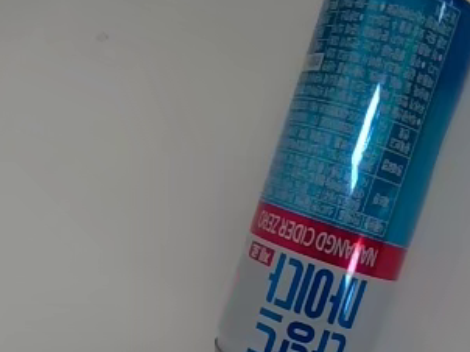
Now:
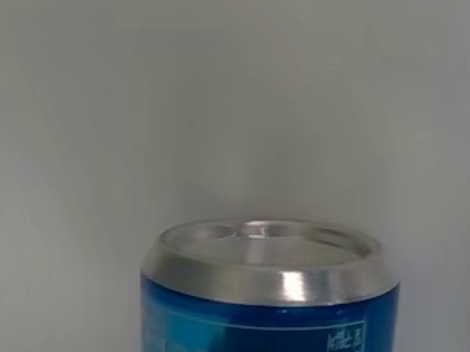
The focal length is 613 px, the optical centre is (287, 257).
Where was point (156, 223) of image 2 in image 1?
hidden
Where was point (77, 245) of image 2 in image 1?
[271, 26]
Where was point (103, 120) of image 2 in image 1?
out of view
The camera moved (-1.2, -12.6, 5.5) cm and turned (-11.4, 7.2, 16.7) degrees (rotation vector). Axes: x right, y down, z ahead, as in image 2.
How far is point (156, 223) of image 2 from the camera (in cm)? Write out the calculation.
In image 1: hidden, so can't triangulate
Depth by eye ≈ 15.8 cm
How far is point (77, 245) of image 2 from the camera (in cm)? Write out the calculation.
In image 1: (271, 26)
Lens distortion: small
With the camera's turn undone = (271, 26) rotated by (11.4, -7.2, -16.7) degrees = (95, -103)
Disparity in y = -103 − 245 = -348 px
Pixels from centre = -103 − 257 = -360 px
Depth = (focal length × move down − pixels from centre × move ahead) ÷ disparity = (613 × (-12.6) − (-360) × 5.5) ÷ (-348) = (-7723.8 − (-1980)) ÷ (-348) = -5743.8 ÷ (-348) = 16.5 cm
